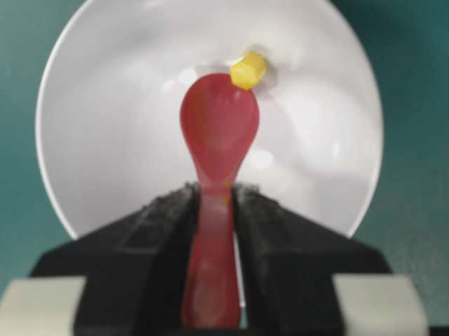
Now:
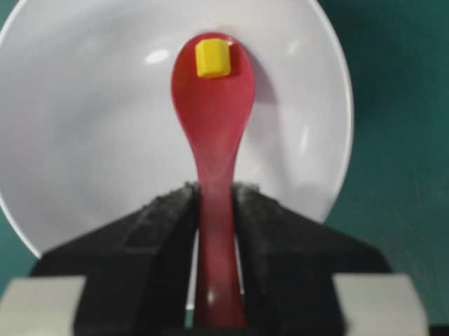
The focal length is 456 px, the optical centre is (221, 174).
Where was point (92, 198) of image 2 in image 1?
[142, 191]
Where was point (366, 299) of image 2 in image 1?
on the gripper
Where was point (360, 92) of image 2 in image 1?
[398, 95]
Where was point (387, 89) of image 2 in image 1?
[425, 94]
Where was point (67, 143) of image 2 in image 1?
[119, 141]
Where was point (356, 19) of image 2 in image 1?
[400, 23]
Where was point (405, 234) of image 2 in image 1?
[430, 230]
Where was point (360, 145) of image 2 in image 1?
[395, 147]
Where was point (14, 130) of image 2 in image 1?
[72, 133]
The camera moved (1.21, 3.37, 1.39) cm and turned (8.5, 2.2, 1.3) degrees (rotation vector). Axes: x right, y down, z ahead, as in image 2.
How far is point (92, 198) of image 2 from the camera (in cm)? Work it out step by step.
In image 1: (142, 191)
Lens distortion: small
With the camera's turn undone = (142, 191) rotated by (-8.5, -2.2, -1.3) degrees = (123, 262)
Parallax in y = 262 - 198 = 64 px
Pixels from centre = 262 - 174 = 88 px
Depth = (focal length × move down - pixels from centre × move ahead) / parallax = (456 × 3.37 - 88 × 1.39) / 64 = (1536.72 - 122.32) / 64 = 1414.4 / 64 = 22.1 cm
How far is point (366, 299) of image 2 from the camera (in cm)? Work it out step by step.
In image 1: it moves with the camera, so can't triangulate
Depth ≈ 7.5 cm
